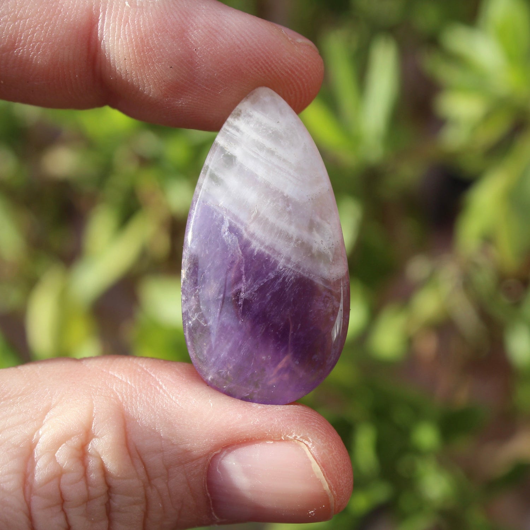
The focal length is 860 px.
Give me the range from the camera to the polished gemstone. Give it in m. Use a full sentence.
Relative to the camera, the polished gemstone sits at a depth of 0.103 m.
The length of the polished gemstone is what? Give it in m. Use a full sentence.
The true length of the polished gemstone, not its pixel size, is 0.038 m.
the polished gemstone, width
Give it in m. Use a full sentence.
For the polished gemstone, the width is 0.020 m.
